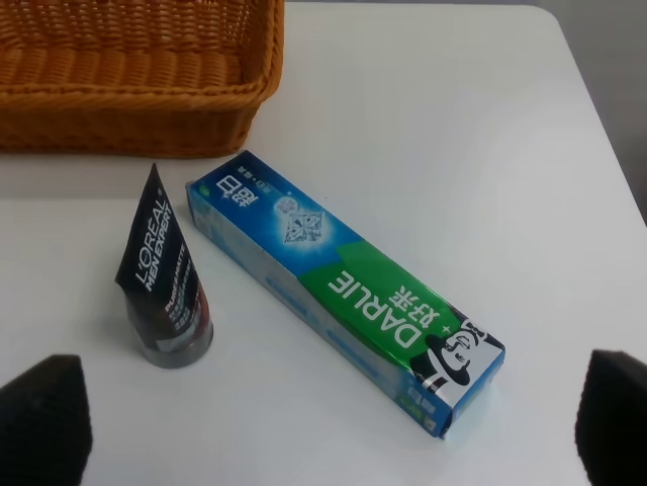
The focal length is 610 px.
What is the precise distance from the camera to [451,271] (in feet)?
1.498

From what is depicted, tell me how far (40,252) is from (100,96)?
12.7 centimetres

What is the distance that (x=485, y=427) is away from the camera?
38.7 cm

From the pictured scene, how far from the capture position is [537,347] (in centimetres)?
42.1

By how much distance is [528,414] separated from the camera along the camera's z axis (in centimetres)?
39.3

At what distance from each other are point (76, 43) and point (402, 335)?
0.410 m

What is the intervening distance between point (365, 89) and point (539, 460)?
1.167 ft

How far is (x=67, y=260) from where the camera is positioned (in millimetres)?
452

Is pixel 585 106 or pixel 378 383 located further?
pixel 585 106

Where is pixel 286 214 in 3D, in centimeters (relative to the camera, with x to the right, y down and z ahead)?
(-2.5, -2.3, 43.1)

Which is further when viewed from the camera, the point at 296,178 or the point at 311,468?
the point at 296,178

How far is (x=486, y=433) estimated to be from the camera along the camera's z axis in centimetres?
38.4

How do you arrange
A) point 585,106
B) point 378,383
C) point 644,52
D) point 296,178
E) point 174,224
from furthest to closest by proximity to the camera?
point 644,52
point 585,106
point 296,178
point 378,383
point 174,224

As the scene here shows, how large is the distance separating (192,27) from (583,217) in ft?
1.236

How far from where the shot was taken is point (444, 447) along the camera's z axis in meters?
0.378

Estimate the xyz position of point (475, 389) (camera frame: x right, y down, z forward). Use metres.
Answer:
(0.090, 0.083, 0.360)

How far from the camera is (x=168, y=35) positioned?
0.561m

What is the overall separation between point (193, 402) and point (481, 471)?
183 mm

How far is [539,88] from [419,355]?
0.341m

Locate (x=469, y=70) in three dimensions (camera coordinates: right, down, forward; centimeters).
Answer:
(14.4, -17.2, 59.9)

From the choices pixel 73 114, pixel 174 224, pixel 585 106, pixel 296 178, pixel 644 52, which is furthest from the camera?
pixel 644 52

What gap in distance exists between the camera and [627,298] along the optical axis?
448 millimetres

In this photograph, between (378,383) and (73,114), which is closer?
(378,383)
